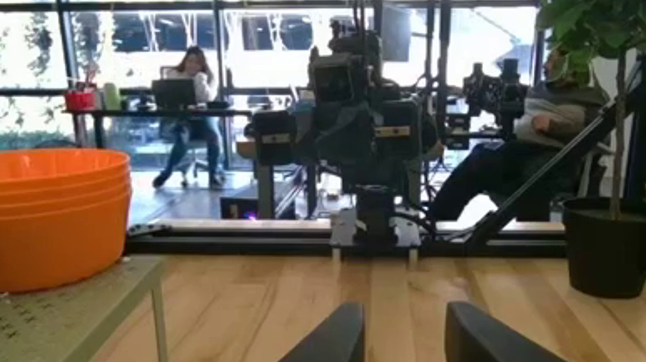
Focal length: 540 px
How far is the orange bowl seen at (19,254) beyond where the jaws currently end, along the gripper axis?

169 millimeters

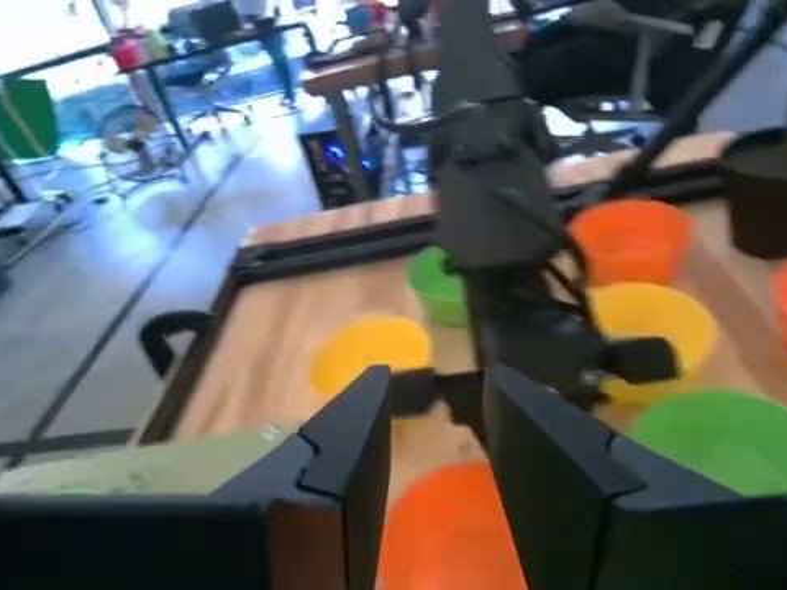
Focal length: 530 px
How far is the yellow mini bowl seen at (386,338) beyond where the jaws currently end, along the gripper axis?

397 millimeters

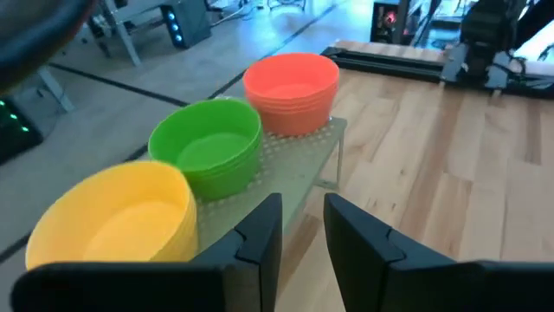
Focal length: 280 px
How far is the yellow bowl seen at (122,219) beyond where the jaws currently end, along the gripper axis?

128 millimeters

